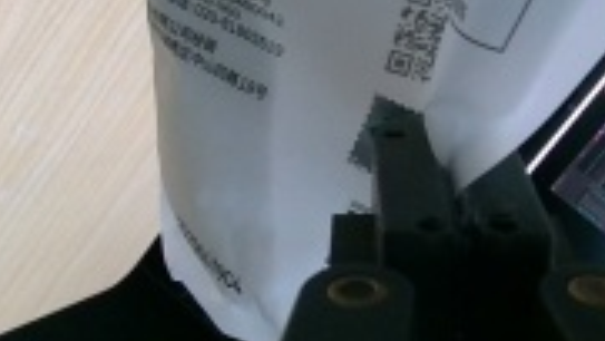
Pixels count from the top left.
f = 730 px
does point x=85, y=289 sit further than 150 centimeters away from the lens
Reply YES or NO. NO
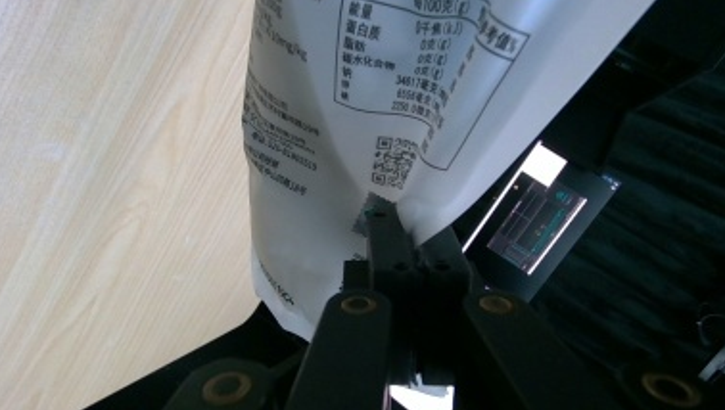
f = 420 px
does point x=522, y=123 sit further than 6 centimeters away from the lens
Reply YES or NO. YES
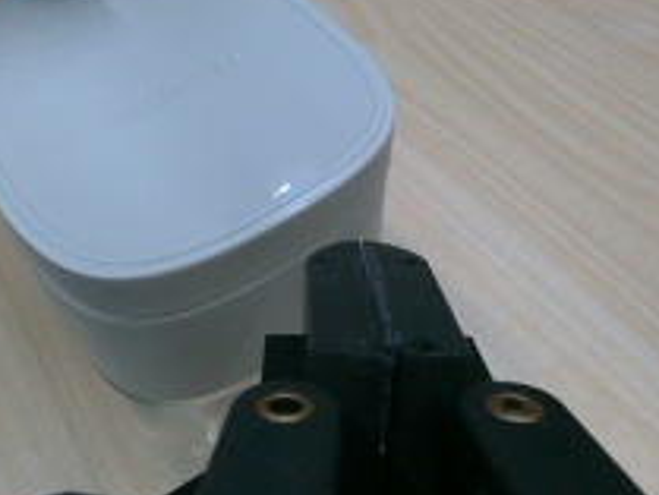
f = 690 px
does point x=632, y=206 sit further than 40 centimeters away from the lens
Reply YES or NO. NO
